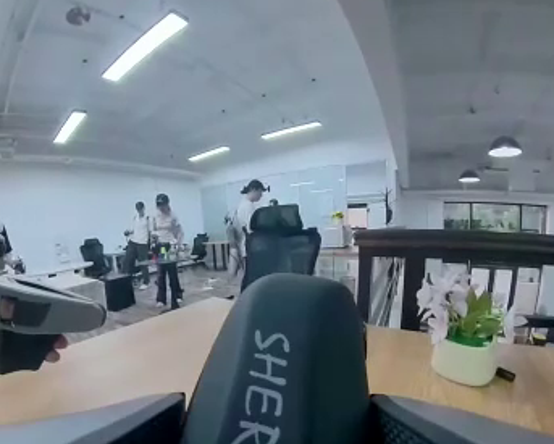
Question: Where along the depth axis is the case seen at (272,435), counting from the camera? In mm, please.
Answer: About 54 mm from the camera.

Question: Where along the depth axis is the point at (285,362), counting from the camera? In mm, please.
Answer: The point at (285,362) sits about 76 mm away.

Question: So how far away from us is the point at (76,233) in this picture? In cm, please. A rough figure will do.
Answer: Estimated at 438 cm.

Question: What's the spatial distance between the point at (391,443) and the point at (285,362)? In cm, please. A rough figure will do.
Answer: 5 cm or so.

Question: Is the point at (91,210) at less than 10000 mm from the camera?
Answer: Yes

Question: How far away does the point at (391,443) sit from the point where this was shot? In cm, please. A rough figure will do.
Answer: Depth: 6 cm.

